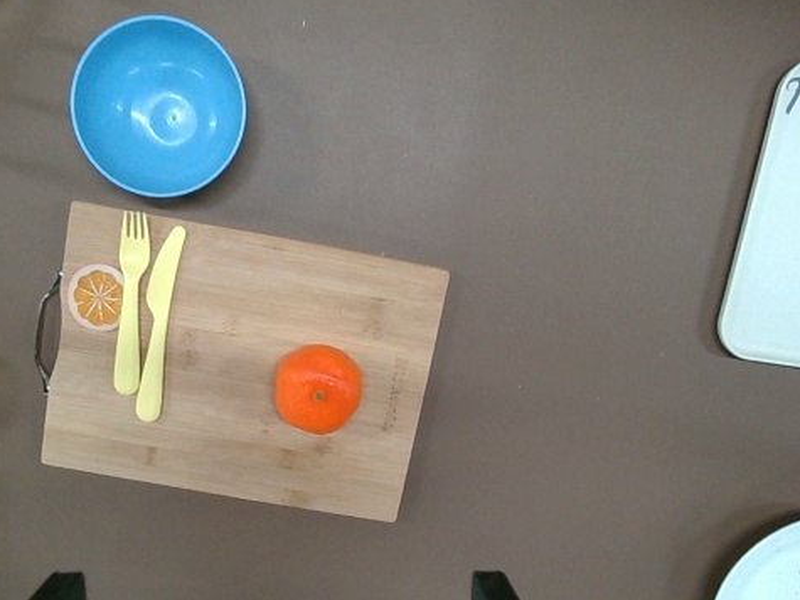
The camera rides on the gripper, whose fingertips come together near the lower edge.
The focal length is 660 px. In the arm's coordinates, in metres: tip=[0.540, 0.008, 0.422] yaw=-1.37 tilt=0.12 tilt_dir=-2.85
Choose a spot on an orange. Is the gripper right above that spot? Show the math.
Orange: pixel (320, 386)
Where the gripper would land: (305, 313)
Error right in the picture ≈ 0.012 m
Error up in the picture ≈ -0.050 m
Picture right, in the arm's axes = (cos(yaw), sin(yaw)) = (cos(-1.37), sin(-1.37)) = (0.199, -0.980)
Picture up, in the arm's axes = (-sin(yaw), cos(yaw)) = (0.980, 0.199)
Move = error right × picture right + error up × picture up = 0.012 × (0.199, -0.980) + (-0.050) × (0.980, 0.199) = (-0.047, -0.022) m
New position = tip + move = (0.540, 0.008) + (-0.047, -0.022) = (0.493, -0.014) m
Length of the move = √((-0.047)² + (-0.022)²) = 0.052 m
Lined up (within 0.02 m)? 0.052 ≥ 0.02, so no
